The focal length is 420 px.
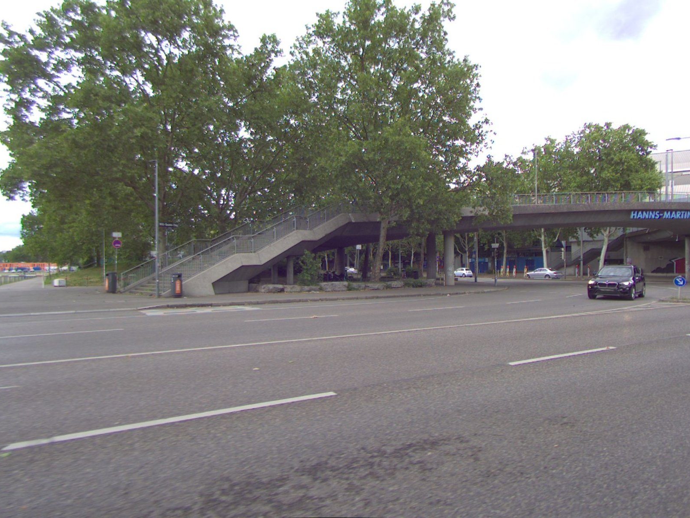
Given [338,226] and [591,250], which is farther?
[591,250]

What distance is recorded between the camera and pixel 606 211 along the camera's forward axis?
35.7 metres

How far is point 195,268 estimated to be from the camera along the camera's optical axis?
20969 millimetres

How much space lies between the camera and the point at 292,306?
14.9 meters

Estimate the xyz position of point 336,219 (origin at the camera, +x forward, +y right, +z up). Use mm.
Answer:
(27590, -587, 2480)

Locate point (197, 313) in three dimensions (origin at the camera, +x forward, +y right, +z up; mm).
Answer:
(12340, -4339, -1541)

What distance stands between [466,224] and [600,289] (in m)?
13.8

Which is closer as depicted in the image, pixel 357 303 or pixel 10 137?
pixel 357 303

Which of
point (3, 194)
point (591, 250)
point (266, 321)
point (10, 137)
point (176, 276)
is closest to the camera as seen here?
point (266, 321)

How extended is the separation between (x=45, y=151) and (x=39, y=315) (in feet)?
35.6

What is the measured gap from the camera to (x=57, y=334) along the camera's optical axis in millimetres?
8396

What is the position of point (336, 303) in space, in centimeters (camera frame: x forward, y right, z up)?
(1584, -34, -161)

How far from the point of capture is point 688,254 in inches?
1996

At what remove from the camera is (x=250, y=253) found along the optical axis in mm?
22393

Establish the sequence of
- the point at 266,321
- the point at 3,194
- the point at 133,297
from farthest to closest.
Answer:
1. the point at 3,194
2. the point at 133,297
3. the point at 266,321

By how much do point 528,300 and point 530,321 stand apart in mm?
7277

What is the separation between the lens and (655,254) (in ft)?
200

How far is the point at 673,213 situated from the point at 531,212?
13.2m

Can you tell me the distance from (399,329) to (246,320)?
387 centimetres

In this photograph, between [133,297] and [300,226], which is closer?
[133,297]

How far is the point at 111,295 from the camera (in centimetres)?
1770

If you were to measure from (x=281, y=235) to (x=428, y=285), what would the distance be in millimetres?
9674

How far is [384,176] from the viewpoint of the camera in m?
22.4
